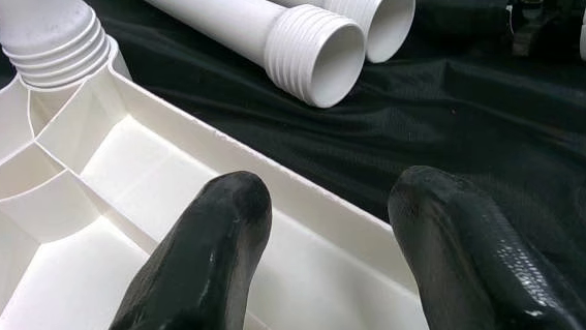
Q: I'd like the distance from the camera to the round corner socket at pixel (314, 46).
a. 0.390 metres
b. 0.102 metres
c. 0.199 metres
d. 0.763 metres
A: c
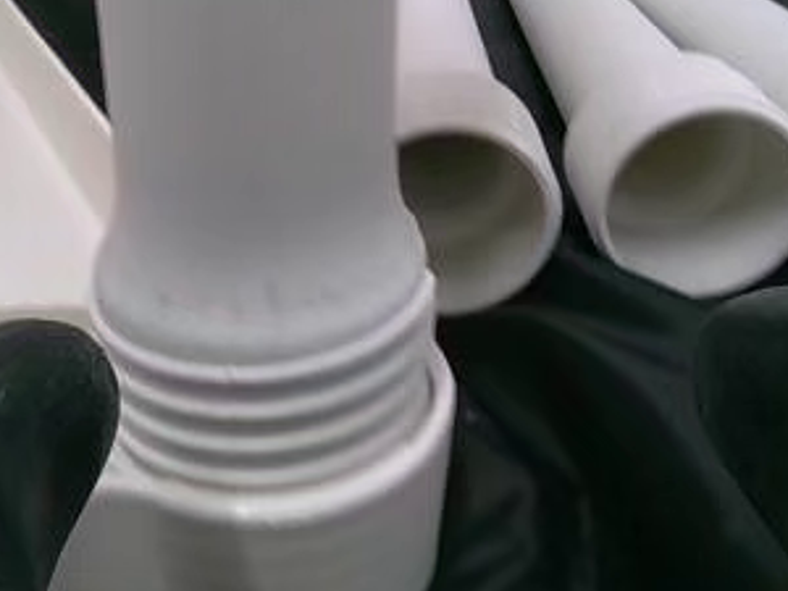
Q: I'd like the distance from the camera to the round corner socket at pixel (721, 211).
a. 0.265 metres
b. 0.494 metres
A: a
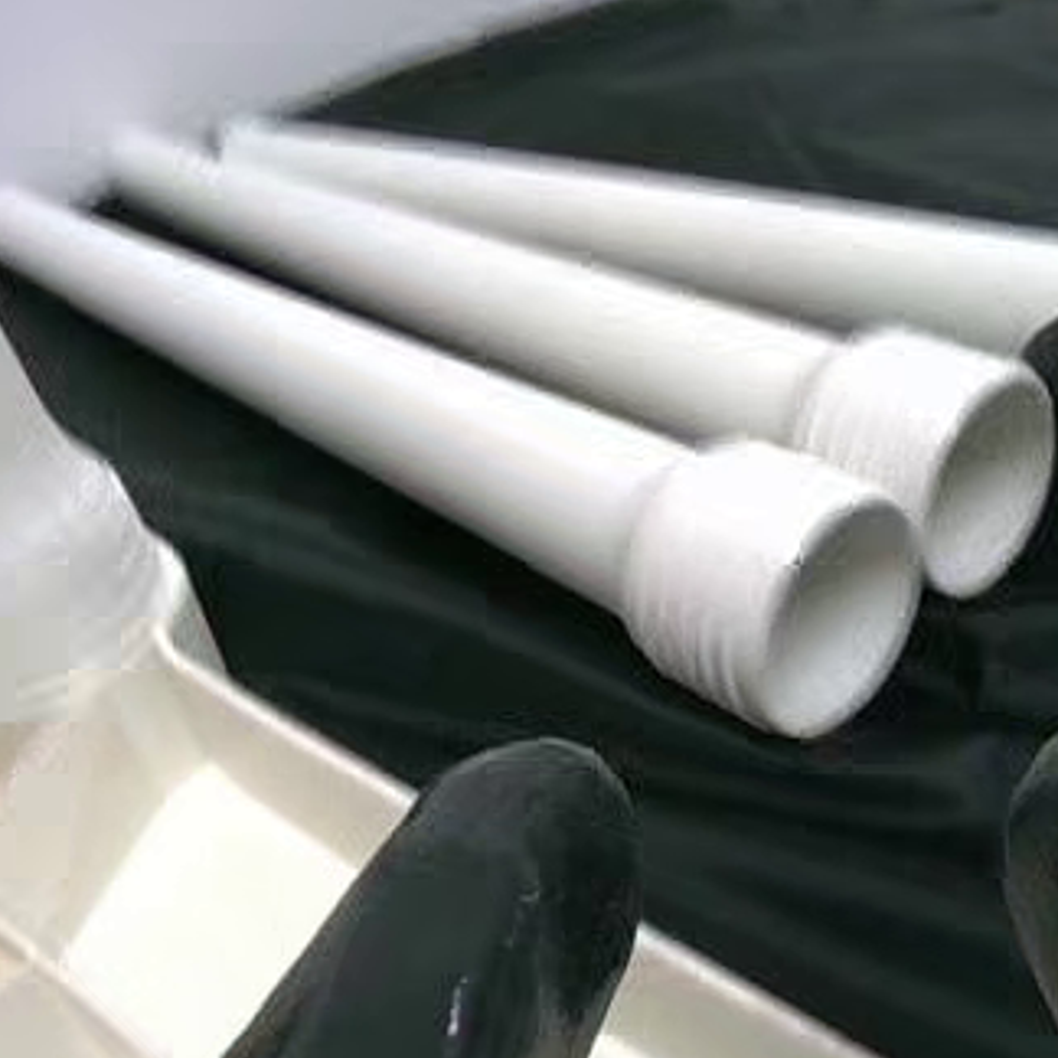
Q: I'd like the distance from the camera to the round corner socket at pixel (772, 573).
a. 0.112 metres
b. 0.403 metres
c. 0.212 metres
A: c
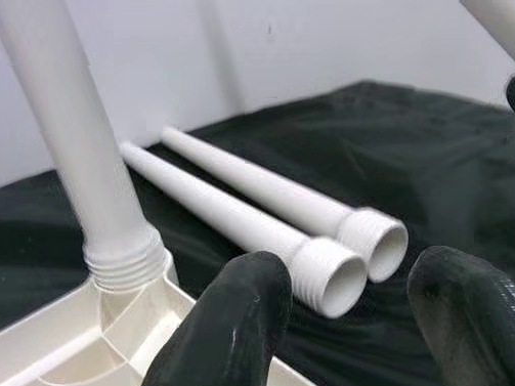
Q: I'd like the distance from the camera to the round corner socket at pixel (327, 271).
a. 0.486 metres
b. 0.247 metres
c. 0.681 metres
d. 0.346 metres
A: b
